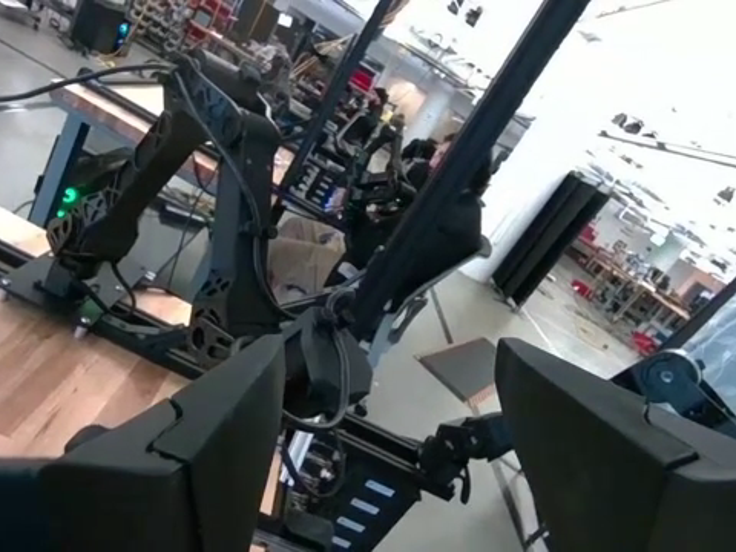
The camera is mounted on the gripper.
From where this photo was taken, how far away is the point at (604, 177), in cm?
Approximately 500.5 centimetres.

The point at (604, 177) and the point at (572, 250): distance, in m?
Approximately 0.797 metres.

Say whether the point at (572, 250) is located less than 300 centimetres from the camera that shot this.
No.

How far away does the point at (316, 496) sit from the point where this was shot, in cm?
Approximately 77.6 centimetres.

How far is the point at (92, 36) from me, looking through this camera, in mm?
Approximately 4821 millimetres.

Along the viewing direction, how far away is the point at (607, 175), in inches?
Approximately 196.4 inches.

